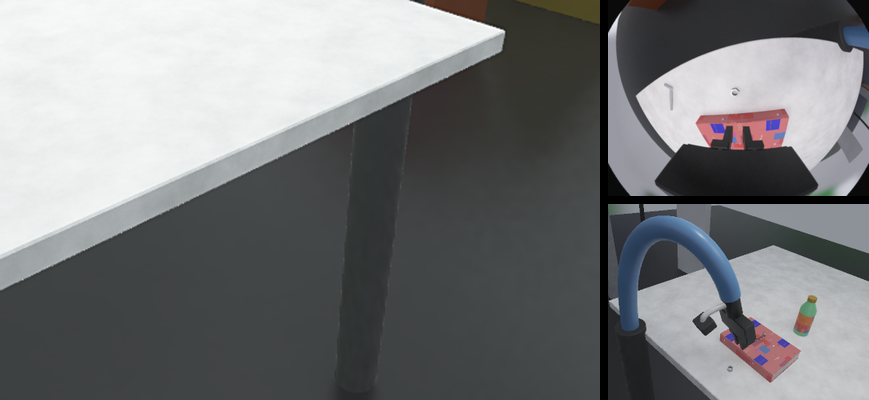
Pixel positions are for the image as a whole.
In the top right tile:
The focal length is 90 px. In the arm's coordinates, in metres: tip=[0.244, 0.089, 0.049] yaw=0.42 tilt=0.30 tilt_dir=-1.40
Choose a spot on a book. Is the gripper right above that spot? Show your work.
Book: pixel (758, 123)
Spot straight below the gripper: (740, 108)
Gap right in the picture ≈ 0.038 m
Gap up in the picture ≈ -0.013 m
Picture right, in the arm's axes = (cos(yaw), sin(yaw)) = (cos(0.42), sin(0.42)) = (0.913, 0.408)
Picture up, in the arm's axes = (-sin(yaw), cos(yaw)) = (-0.408, 0.913)
Move = gap right × picture right + gap up × picture up = 0.038 × (0.913, 0.408) + (-0.013) × (-0.408, 0.913) = (0.040, 0.004) m
New position = tip + move = (0.244, 0.089) + (0.040, 0.004) = (0.284, 0.093) m
Distance to move = √(0.040² + 0.004²) = 0.040 m
Lined up (within 0.02 m)? 0.040 ≥ 0.02, so no
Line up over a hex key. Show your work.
Hex key: pixel (671, 94)
Spot straight below the gripper: (740, 108)
Gap right in the picture ≈ -0.183 m
Gap up in the picture ≈ 0.027 m
Picture right, in the arm's axes = (cos(yaw), sin(yaw)) = (cos(0.42), sin(0.42)) = (0.913, 0.408)
Picture up, in the arm's axes = (-sin(yaw), cos(yaw)) = (-0.408, 0.913)
Move = gap right × picture right + gap up × picture up = -0.183 × (0.913, 0.408) + 0.027 × (-0.408, 0.913) = (-0.178, -0.050) m
New position = tip + move = (0.244, 0.089) + (-0.178, -0.050) = (0.066, 0.039) m
Distance to move = √((-0.178)² + (-0.050)²) = 0.185 m
Lined up already (within 0.02 m)? 0.185 ≥ 0.02, so no
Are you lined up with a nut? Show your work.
Nut: pixel (733, 94)
Spot straight below the gripper: (740, 108)
Gap right in the picture ≈ -0.015 m
Gap up in the picture ≈ 0.034 m
Picture right, in the arm's axes = (cos(yaw), sin(yaw)) = (cos(0.42), sin(0.42)) = (0.913, 0.408)
Picture up, in the arm's axes = (-sin(yaw), cos(yaw)) = (-0.408, 0.913)
Move = gap right × picture right + gap up × picture up = -0.015 × (0.913, 0.408) + 0.034 × (-0.408, 0.913) = (-0.028, 0.025) m
New position = tip + move = (0.244, 0.089) + (-0.028, 0.025) = (0.216, 0.114) m
Distance to move = √((-0.028)² + 0.025²) = 0.038 m
Lined up (within 0.02 m)? 0.038 ≥ 0.02, so no
